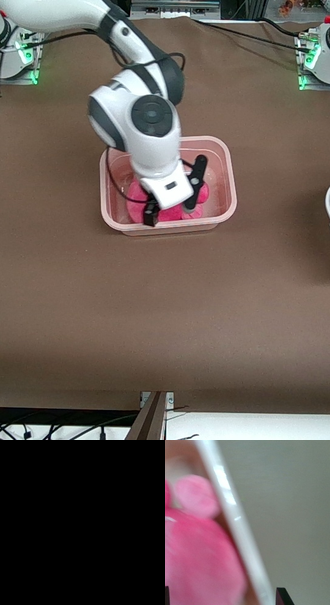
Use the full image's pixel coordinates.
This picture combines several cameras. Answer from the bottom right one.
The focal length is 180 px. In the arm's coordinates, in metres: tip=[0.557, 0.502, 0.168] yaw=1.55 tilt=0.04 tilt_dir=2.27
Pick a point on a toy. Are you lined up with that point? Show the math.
Toy: at (174, 567)
Going straight down, the gripper lands at: (225, 571)
Offset right in the picture ≈ -0.057 m
Offset up in the picture ≈ 0.010 m
Picture right, in the arm's axes = (cos(yaw), sin(yaw)) = (cos(1.55), sin(1.55)) = (0.021, 1.000)
Picture up, in the arm's axes = (-sin(yaw), cos(yaw)) = (-1.000, 0.021)
Move = offset right * picture right + offset up * picture up = -0.057 * (0.021, 1.000) + 0.010 * (-1.000, 0.021) = (-0.011, -0.057) m
Target = tip + move = (0.557, 0.502) + (-0.011, -0.057) = (0.546, 0.445) m
Length of the move = sqrt((-0.011)^2 + (-0.057)^2) = 0.058 m
Lined up (within 0.02 m)? 0.058 >= 0.02, so no
